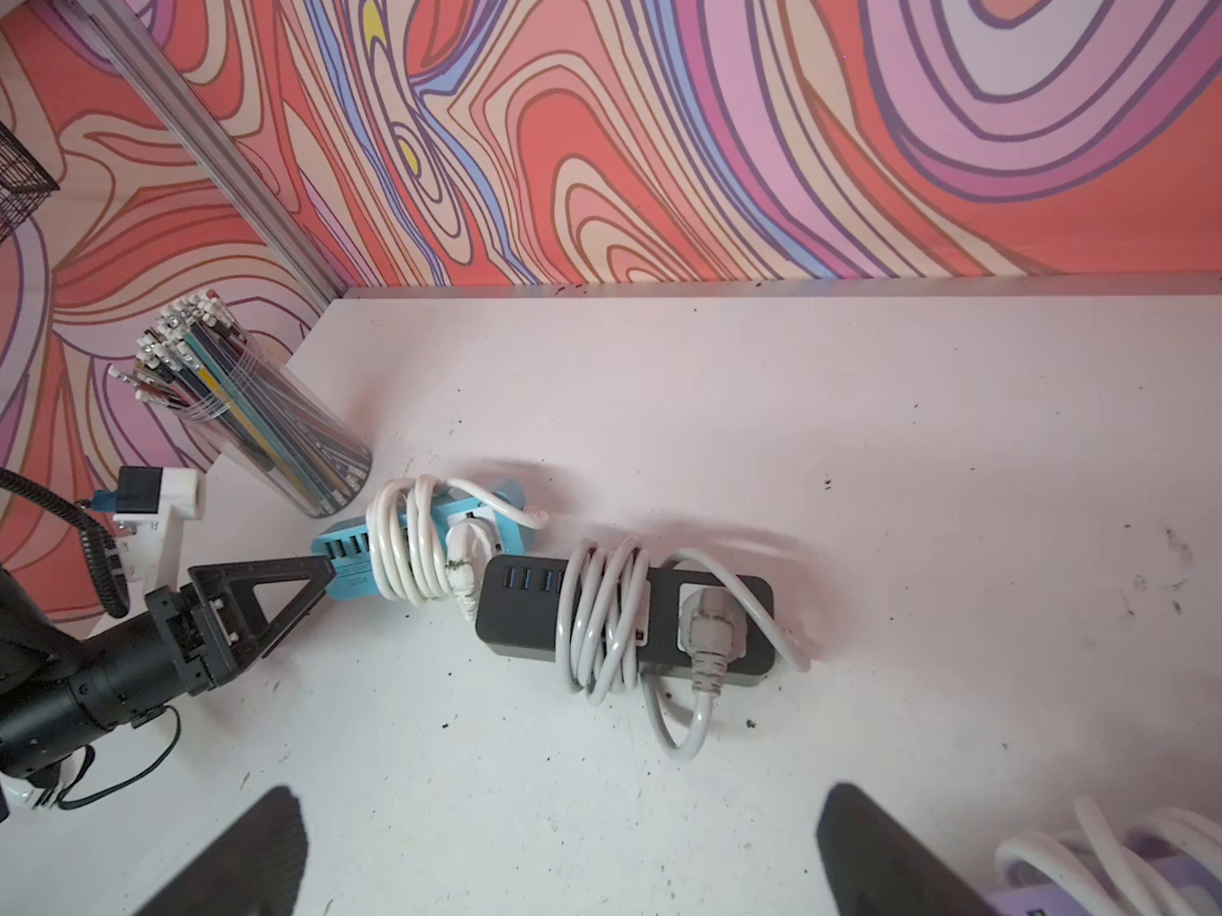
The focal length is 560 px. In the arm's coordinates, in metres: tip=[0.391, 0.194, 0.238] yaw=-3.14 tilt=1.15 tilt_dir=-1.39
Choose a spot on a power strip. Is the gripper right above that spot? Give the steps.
Power strip: pixel (521, 588)
Where the gripper would land: (735, 912)
Gap right in the picture ≈ -0.086 m
Gap up in the picture ≈ 0.138 m
Picture right, in the arm's axes = (cos(yaw), sin(yaw)) = (cos(-3.14), sin(-3.14)) = (-1.000, -0.002)
Picture up, in the arm's axes = (-sin(yaw), cos(yaw)) = (0.002, -1.000)
Move = gap right × picture right + gap up × picture up = -0.086 × (-1.000, -0.002) + 0.138 × (0.002, -1.000) = (0.086, -0.138) m
Target = tip + move = (0.391, 0.194) + (0.086, -0.138) = (0.477, 0.056) m
Distance to move = √(0.086² + (-0.138)²) = 0.163 m
Lined up (within 0.02 m)? 0.163 ≥ 0.02, so no
